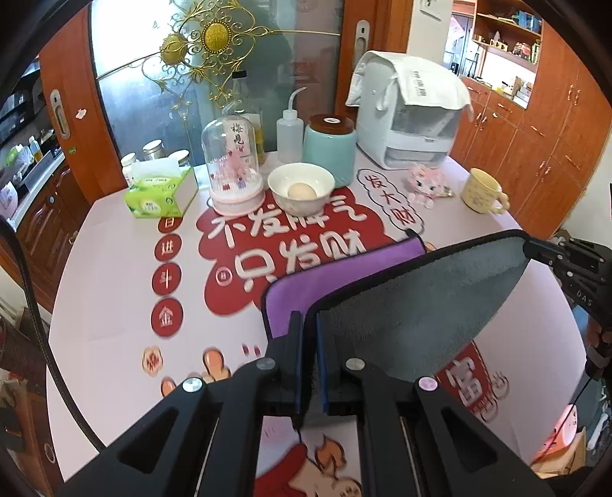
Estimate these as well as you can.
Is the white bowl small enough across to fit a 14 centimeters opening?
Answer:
yes
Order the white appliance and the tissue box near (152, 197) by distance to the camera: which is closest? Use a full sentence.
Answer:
Between the white appliance and the tissue box near (152, 197), the lens is nearest to the tissue box.
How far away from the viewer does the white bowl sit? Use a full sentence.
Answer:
The white bowl sits 40.6 centimeters from the camera.
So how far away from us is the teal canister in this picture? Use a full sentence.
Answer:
From the viewpoint of this photo, the teal canister is 38.0 centimeters away.
